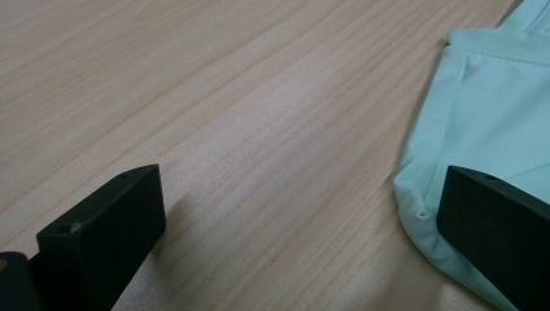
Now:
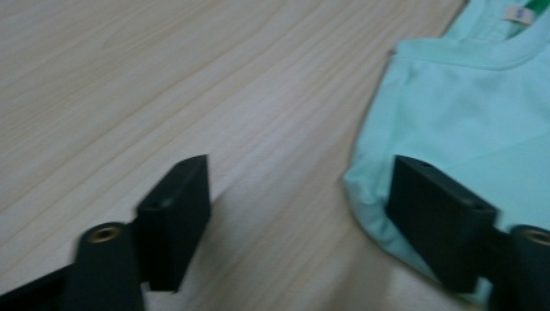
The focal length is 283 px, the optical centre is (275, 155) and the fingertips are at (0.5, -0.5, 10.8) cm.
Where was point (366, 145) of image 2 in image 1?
[417, 147]
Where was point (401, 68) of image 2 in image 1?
[457, 62]
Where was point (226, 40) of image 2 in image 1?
[265, 18]
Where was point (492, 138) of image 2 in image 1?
out of view
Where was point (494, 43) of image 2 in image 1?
out of view
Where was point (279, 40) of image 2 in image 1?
[322, 21]
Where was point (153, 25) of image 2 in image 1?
out of view
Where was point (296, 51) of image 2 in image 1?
[340, 33]
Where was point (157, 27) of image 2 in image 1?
[193, 0]
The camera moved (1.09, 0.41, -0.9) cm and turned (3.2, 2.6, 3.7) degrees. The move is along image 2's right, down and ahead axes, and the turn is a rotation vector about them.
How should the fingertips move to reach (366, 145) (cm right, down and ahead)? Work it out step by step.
Same point in image 1: (417, 147)
Lens distortion: small
Without the rotation = (417, 147) rotated by (-3.2, -2.6, -3.7) degrees = (401, 154)
Shift in x = 401 - 366 = 35 px
Pixels from centre = 401 - 275 = 126 px
Depth = (focal length * move right - pixels from centre * move ahead) / shift = (283 * 1.09 - 126 * (-0.9)) / 35 = (308.47 - (-113.4)) / 35 = 421.87 / 35 = 12.1 cm
Right of the camera = (x - centre x) * depth / focal length = (366 - 275) * 12.1 / 283 = 3.9 cm
Down from the camera = (y - centre y) * depth / focal length = (145 - 155) * 12.1 / 283 = -0.4 cm
From the fingertips = (right, down, depth) - fingertips = (3.9, -0.4, 12.1) - (0.5, -0.5, 10.8) = (3.4, 0.1, 1.3) cm
Between the fingers? maybe
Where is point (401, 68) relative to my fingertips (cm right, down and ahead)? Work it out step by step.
Same point in image 1: (457, 62)
Lens distortion: small
Without the rotation = (457, 62) rotated by (-3.2, -2.6, -3.7) degrees = (431, 71)
Shift in x = 431 - 401 = 30 px
Pixels from centre = 431 - 275 = 156 px
Depth = (focal length * move right - pixels from centre * move ahead) / shift = (283 * 1.09 - 156 * (-0.9)) / 30 = (308.47 - (-140.4)) / 30 = 448.87 / 30 = 15.0 cm
Right of the camera = (x - centre x) * depth / focal length = (401 - 275) * 15.0 / 283 = 6.7 cm
Down from the camera = (y - centre y) * depth / focal length = (68 - 155) * 15.0 / 283 = -4.6 cm
From the fingertips = (right, down, depth) - fingertips = (6.7, -4.6, 15.0) - (0.5, -0.5, 10.8) = (6.2, -4.1, 4.2) cm
Between the fingers? no
